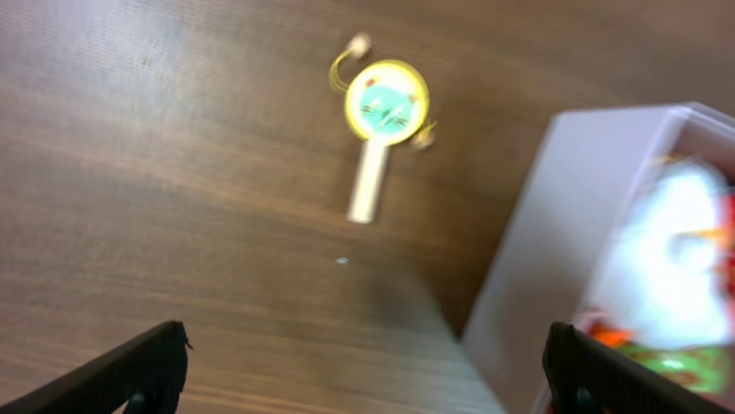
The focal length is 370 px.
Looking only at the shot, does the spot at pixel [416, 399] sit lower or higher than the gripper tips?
Lower.
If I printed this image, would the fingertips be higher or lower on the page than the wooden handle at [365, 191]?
Lower.
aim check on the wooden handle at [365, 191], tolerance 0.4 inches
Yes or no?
No.
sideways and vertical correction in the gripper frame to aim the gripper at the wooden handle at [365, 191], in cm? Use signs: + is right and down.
[-0.1, 2.3]
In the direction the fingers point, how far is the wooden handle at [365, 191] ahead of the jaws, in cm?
14.8
